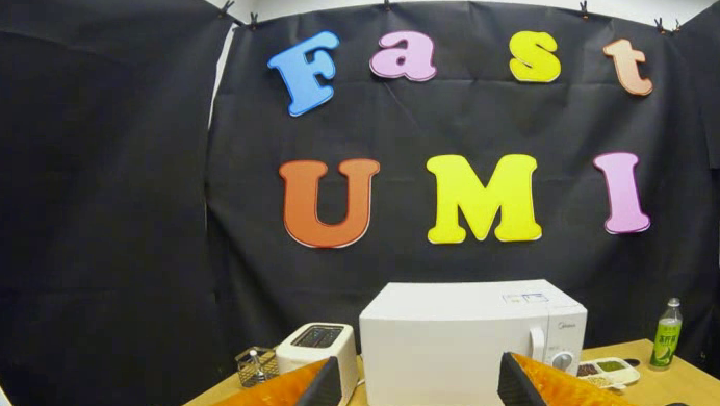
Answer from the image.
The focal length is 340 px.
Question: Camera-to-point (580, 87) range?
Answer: 86.1 cm

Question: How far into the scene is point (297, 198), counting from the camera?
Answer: 100.4 cm

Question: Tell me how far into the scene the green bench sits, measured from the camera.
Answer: not in the image

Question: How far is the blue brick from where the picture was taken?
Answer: no blue brick in view

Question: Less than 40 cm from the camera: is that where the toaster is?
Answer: no

